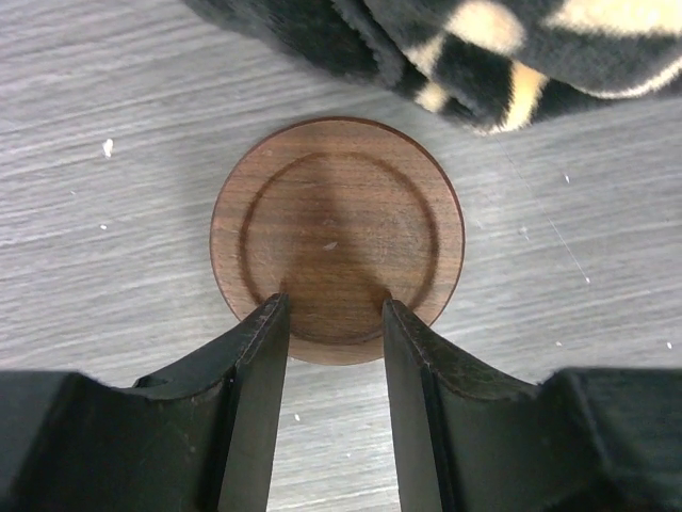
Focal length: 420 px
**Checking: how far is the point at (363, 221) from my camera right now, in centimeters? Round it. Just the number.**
14

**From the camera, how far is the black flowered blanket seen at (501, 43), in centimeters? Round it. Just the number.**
9

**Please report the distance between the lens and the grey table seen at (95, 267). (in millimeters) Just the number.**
153

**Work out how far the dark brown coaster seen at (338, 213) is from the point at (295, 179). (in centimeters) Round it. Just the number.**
2

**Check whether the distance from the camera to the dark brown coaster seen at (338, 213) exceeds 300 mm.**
No.

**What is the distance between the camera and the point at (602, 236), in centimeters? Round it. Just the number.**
15

